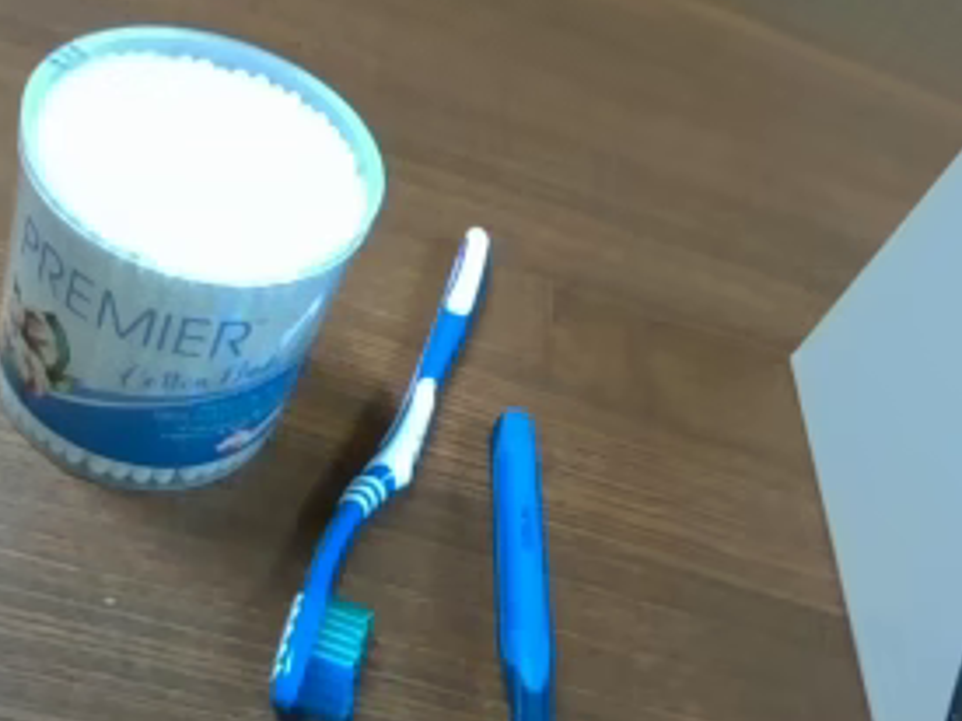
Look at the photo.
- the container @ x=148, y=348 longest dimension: 10.8 centimeters.
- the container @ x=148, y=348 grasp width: 6.8 centimeters.
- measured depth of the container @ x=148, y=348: 23.8 centimeters.
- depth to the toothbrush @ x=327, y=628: 25.3 centimeters.
